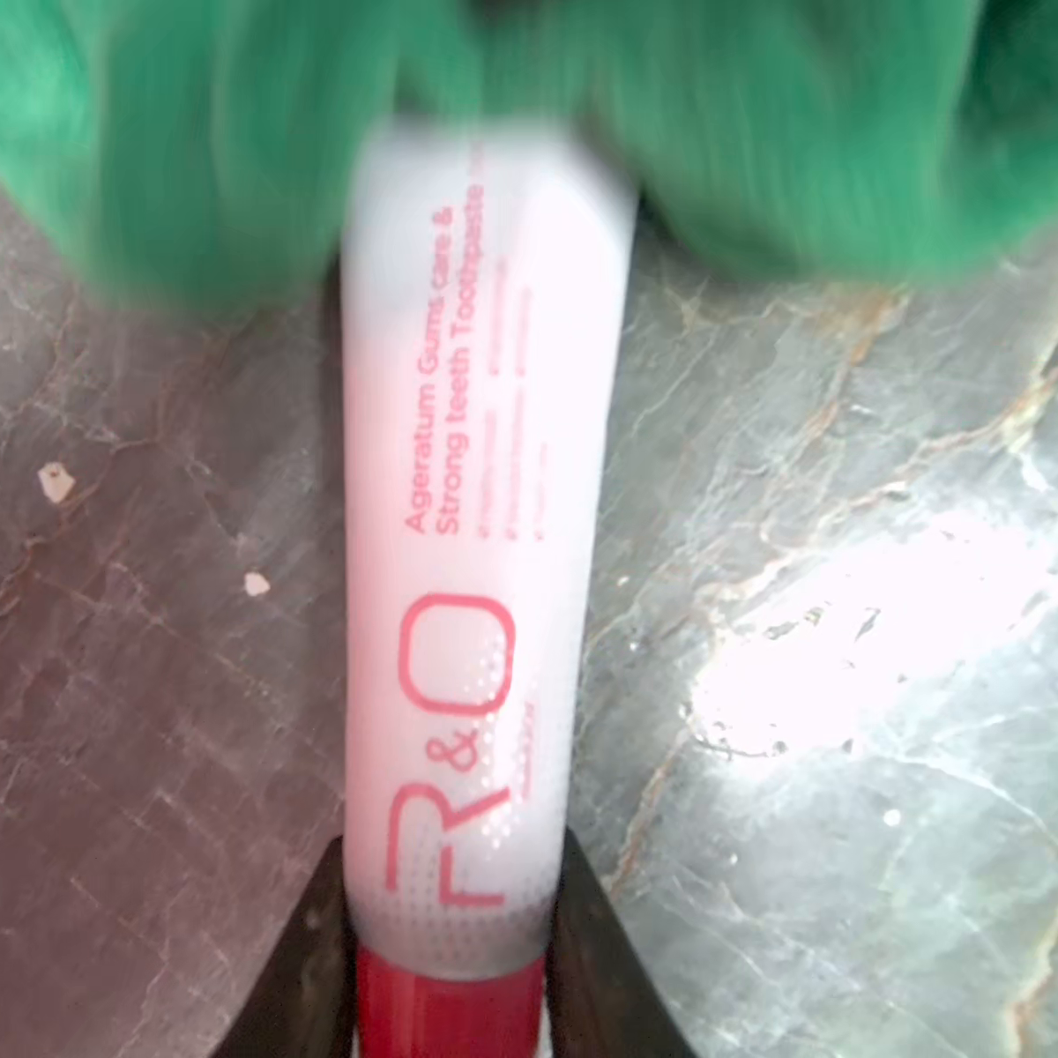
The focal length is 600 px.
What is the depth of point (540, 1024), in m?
0.08
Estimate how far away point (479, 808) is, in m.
0.07
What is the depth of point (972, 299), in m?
0.09
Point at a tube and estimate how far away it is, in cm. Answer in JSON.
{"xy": [488, 240], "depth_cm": 7.8}
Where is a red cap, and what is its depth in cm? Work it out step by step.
Position in the image: (417, 1016)
Edges: (359, 1002), (541, 1002)
Span in pixels = 541 - 359 = 182 px
Actual span ≈ 2.3 cm
Depth = focal length · actual span / span in pixels = 600 · 2.3 / 182 = 7.6 cm
